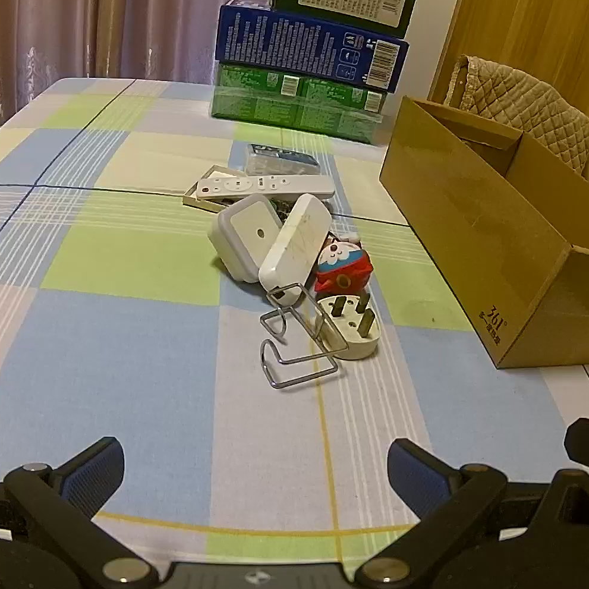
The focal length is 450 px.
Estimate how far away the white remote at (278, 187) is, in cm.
47.9
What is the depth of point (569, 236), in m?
0.46
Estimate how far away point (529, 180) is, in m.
0.52
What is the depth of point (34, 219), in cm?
39.0
